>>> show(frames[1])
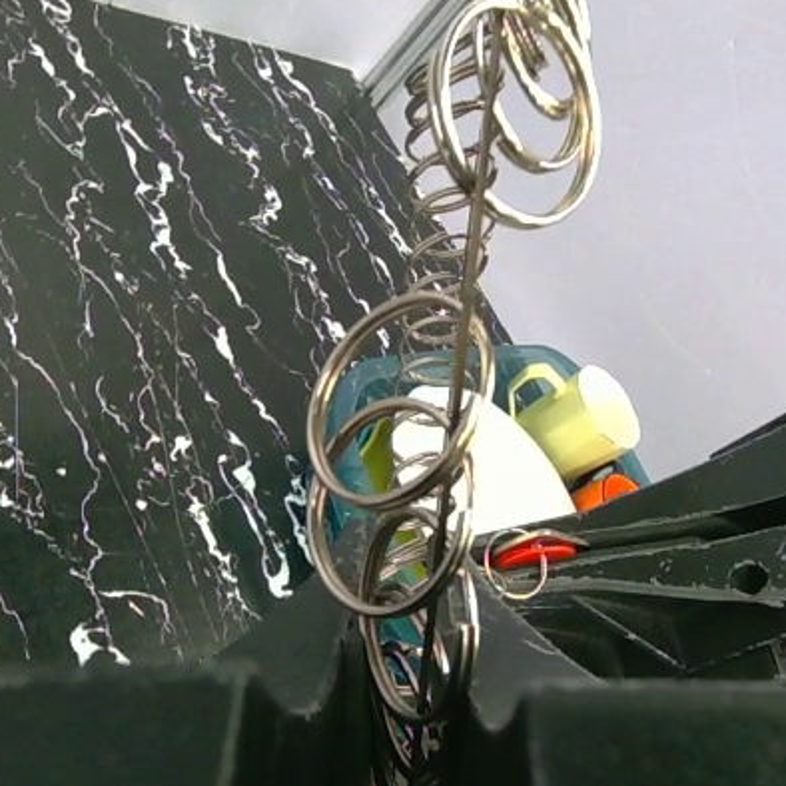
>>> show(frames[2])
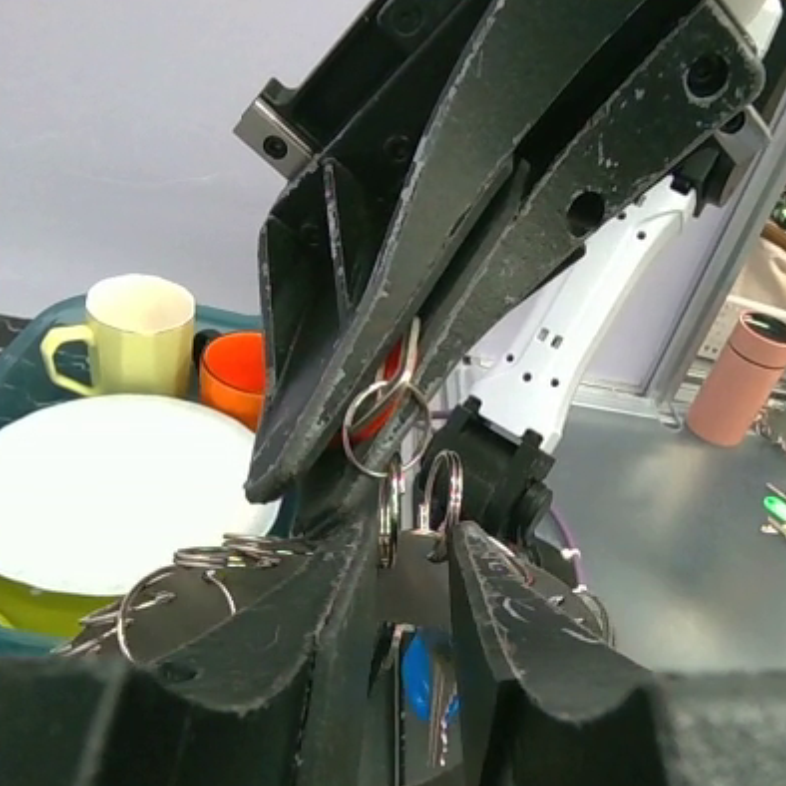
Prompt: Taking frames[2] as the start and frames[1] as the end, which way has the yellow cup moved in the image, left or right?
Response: Right.

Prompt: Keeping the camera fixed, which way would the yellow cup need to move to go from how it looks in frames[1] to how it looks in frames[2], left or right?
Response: Left.

